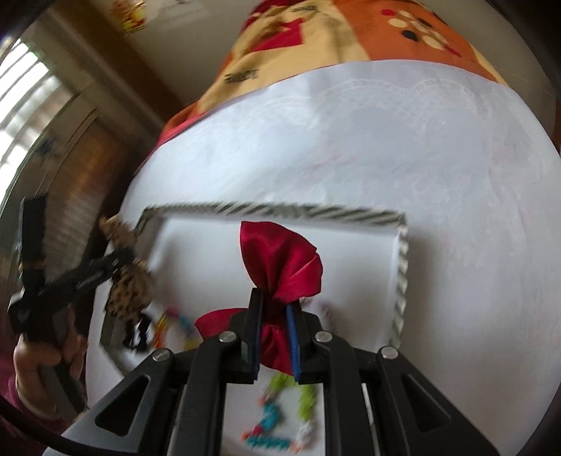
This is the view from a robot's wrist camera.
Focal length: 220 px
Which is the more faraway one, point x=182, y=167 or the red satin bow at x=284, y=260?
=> Point x=182, y=167 is deeper.
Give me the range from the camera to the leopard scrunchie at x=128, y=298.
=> The depth is 0.19 meters.
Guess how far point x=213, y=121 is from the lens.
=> 0.27 meters, roughly.
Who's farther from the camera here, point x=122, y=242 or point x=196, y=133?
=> That would be point x=196, y=133.
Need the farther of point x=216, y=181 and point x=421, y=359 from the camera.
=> My answer is point x=216, y=181.
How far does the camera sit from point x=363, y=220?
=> Somewhere near 0.16 meters.
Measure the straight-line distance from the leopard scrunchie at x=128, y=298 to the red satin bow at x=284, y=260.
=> 0.18 meters
